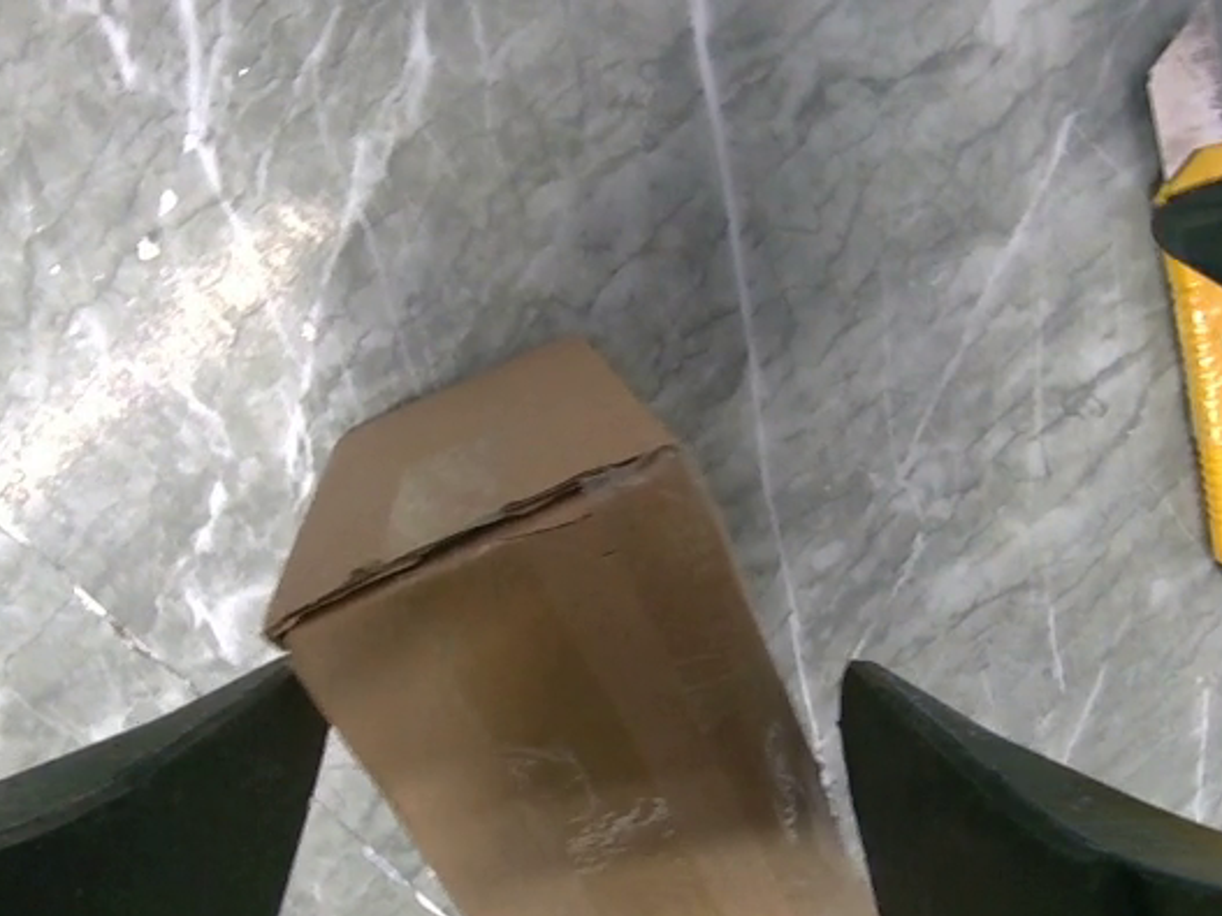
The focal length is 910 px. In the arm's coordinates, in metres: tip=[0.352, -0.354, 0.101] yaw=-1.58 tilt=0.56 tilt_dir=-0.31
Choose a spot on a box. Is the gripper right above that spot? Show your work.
Box: pixel (511, 613)
Where the gripper would land: (582, 670)
Gap right in the image ≈ -0.012 m
Gap up in the image ≈ 0.020 m
Image right, in the arm's axes = (cos(yaw), sin(yaw)) = (cos(-1.58), sin(-1.58)) = (-0.009, -1.000)
Image up, in the arm's axes = (-sin(yaw), cos(yaw)) = (1.000, -0.009)
Move = gap right × image right + gap up × image up = -0.012 × (-0.009, -1.000) + 0.020 × (1.000, -0.009) = (0.020, 0.012) m
Goal = tip + move = (0.352, -0.354) + (0.020, 0.012) = (0.372, -0.342) m
Distance to move = √(0.020² + 0.012²) = 0.023 m
Lined up (within 0.02 m)? 0.023 ≥ 0.02, so no
